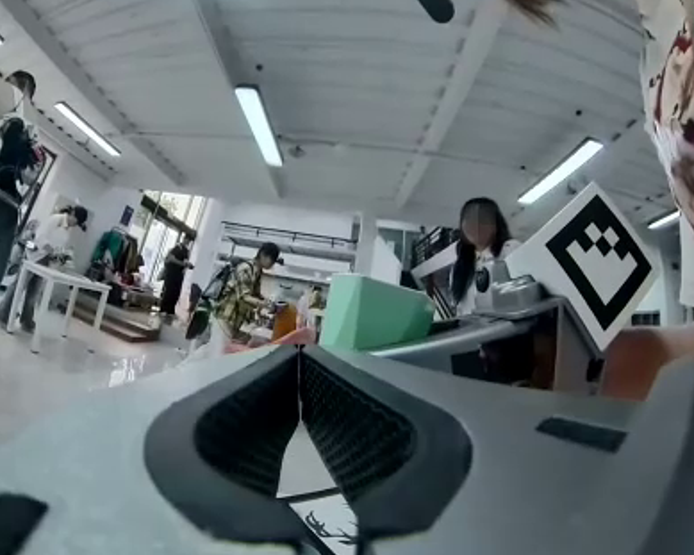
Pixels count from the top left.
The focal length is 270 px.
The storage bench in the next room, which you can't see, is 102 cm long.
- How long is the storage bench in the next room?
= 102 cm
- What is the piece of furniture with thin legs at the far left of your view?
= A white table
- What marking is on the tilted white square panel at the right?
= It has a thick black diamond-like outline with small black checkered squares inside.
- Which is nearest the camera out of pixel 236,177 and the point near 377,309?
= point near 377,309
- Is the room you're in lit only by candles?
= No, there are long light fixtures on the ceiling.
